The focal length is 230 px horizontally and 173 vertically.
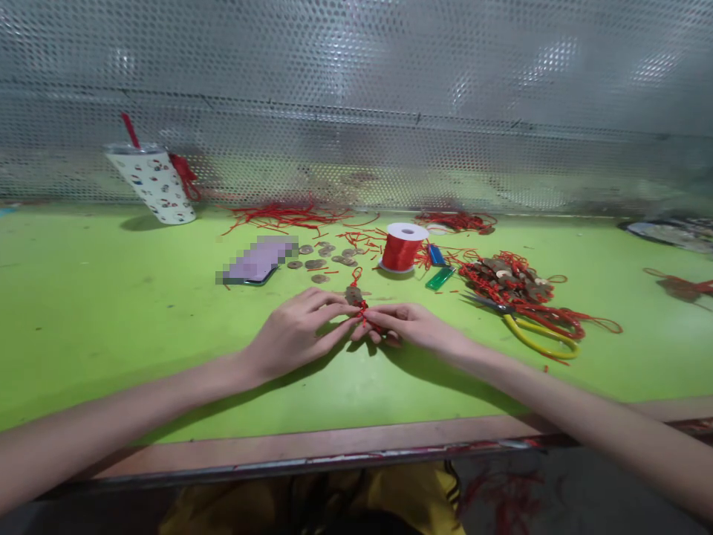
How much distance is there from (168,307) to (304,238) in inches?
10.87

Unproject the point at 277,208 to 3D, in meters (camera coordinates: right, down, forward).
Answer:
(-0.203, -0.199, 0.601)

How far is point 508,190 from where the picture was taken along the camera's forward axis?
88.7cm

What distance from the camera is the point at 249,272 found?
38.2 cm

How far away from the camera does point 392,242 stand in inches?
15.12

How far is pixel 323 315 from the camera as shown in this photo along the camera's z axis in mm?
235

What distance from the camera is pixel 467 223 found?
604mm

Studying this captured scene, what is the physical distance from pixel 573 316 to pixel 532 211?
586 mm

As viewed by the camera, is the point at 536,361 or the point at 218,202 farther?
the point at 218,202

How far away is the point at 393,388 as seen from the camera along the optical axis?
0.24m

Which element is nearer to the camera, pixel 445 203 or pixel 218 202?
pixel 218 202

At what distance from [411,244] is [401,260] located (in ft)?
0.15

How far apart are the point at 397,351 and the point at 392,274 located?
18.6cm

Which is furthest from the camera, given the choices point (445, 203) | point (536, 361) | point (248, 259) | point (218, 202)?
point (445, 203)

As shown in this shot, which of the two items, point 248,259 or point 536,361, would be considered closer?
point 536,361

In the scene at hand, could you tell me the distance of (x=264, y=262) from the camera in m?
0.41

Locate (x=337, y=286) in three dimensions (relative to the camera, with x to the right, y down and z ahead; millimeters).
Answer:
(-30, 41, 377)

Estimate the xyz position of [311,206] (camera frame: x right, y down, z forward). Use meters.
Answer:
(-0.119, -0.212, 0.617)

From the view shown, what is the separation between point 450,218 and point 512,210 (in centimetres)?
30.9

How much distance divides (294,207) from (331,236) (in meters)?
0.19

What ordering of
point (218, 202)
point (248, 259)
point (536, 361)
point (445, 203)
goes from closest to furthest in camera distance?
point (536, 361)
point (248, 259)
point (218, 202)
point (445, 203)

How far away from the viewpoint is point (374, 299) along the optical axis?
0.36m

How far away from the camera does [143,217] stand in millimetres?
534
